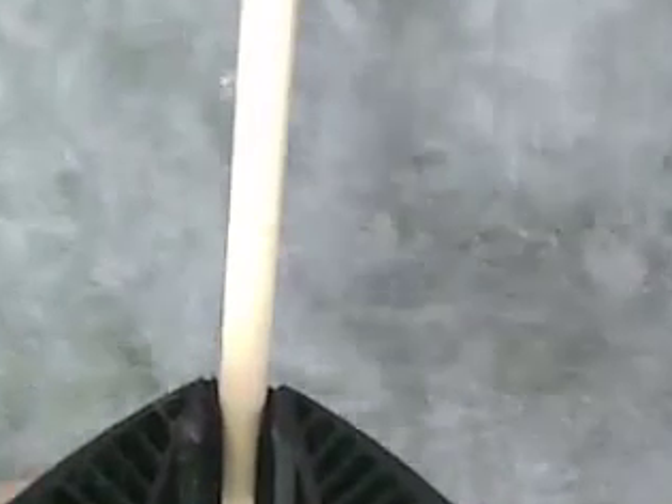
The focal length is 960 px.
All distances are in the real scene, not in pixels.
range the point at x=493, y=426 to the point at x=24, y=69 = 9.6 cm.
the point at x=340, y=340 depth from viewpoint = 15.9 cm.
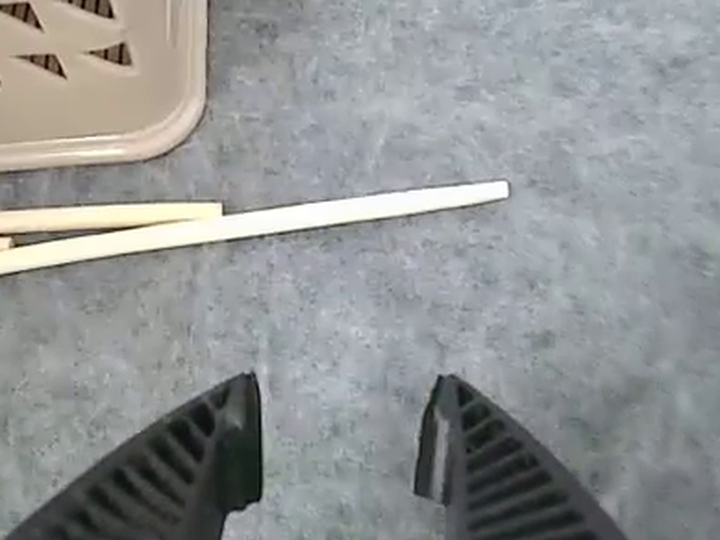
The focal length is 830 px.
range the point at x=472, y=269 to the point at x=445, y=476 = 8.7 cm.
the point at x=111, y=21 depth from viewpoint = 17.6 cm.
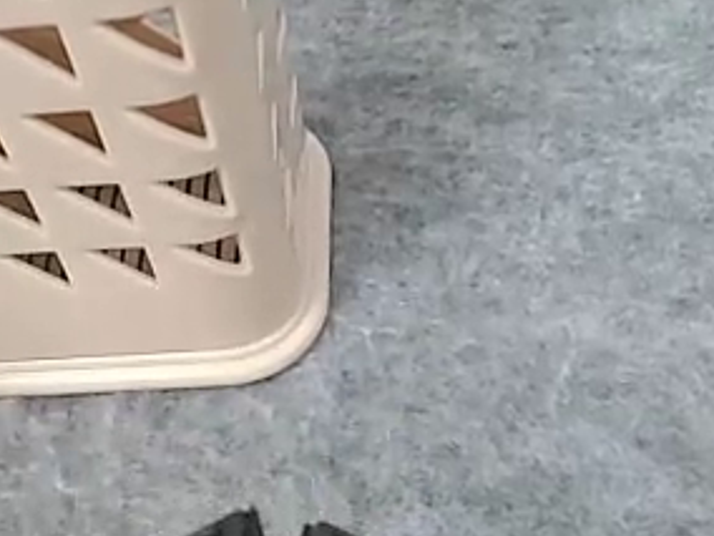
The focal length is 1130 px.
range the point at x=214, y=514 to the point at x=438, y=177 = 8.8 cm.
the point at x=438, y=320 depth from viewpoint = 22.0 cm.
